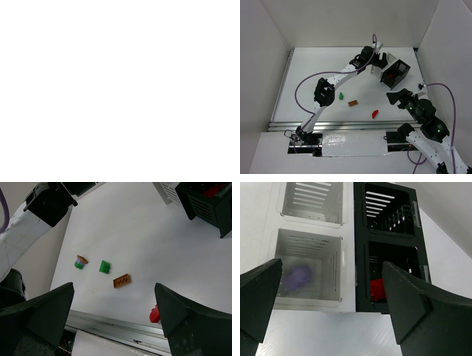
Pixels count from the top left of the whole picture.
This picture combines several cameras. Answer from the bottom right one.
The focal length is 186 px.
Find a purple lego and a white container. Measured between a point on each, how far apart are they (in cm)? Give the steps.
Purple lego: pixel (298, 275), depth ≈ 30.6 cm
White container: pixel (348, 270), depth ≈ 21.4 cm
Offset in the image plane ≈ 7.9 cm
Depth offset = 30.6 - 21.4 = 9.2 cm
Total distance = √(offset in the image plane² + depth offset²) = √(7.9² + 9.2²) = 12.1 cm
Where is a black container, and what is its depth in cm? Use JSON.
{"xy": [359, 238], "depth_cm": 23.4}
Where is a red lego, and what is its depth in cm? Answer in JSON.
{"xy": [377, 289], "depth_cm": 29.9}
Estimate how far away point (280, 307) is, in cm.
17.9
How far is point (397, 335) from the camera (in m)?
0.111
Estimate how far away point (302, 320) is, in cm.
30.0
